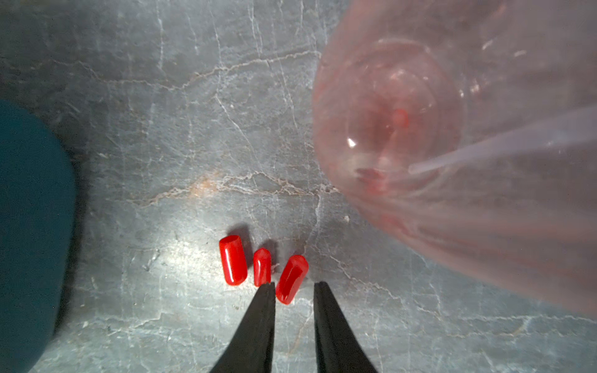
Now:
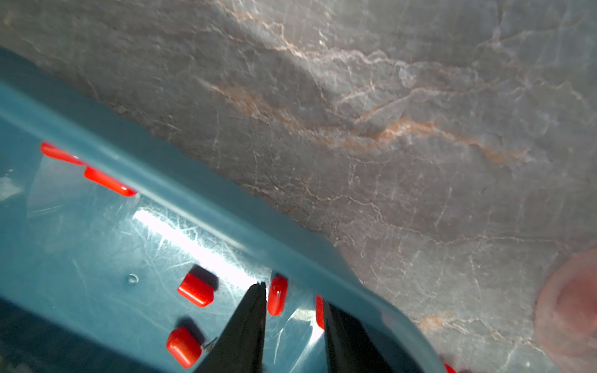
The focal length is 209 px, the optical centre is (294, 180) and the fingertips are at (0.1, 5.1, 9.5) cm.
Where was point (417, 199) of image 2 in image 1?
[126, 43]
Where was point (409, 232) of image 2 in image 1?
[134, 84]
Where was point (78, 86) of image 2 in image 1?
out of view
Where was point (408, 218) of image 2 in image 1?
[127, 68]
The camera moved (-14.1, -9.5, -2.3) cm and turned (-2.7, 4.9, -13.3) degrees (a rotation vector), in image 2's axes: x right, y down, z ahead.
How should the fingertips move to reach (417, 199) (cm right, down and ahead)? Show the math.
Match in image 1: (126, 43)
Lens distortion: small
Corrected for the turn = (126, 43) rotated by (2.7, -4.9, 13.3) degrees = (130, -24)
Parallax in x = 130 - 417 = -287 px
Pixels from centre = 130 - 294 = -164 px
Depth = (focal length * move right - pixels from centre * move ahead) / parallax = (209 * (-14.1) - (-164) * (-2.3)) / (-287) = (-2946.9 - 377.2) / (-287) = -3324.1 / (-287) = 11.6 cm
Right of the camera = (x - centre x) * depth / focal length = (417 - 294) * 11.6 / 209 = 6.8 cm
Down from the camera = (y - centre y) * depth / focal length = (199 - 180) * 11.6 / 209 = 1.1 cm
From the fingertips = (right, down, depth) - fingertips = (6.8, 1.1, 11.6) - (0.1, 5.1, 9.5) = (6.7, -4.0, 2.1) cm
Between the fingers? no
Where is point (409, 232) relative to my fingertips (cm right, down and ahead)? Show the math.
Match in image 1: (134, 84)
Lens distortion: small
Corrected for the turn = (134, 84) rotated by (2.7, -4.9, 13.3) degrees = (130, 24)
Parallax in x = 130 - 409 = -279 px
Pixels from centre = 130 - 294 = -164 px
Depth = (focal length * move right - pixels from centre * move ahead) / parallax = (209 * (-14.1) - (-164) * (-2.3)) / (-279) = (-2946.9 - 377.2) / (-279) = -3324.1 / (-279) = 11.9 cm
Right of the camera ~ 6.6 cm
Down from the camera ~ 2.8 cm
From the fingertips = (right, down, depth) - fingertips = (6.6, 2.8, 11.9) - (0.1, 5.1, 9.5) = (6.5, -2.3, 2.4) cm
Between the fingers? no
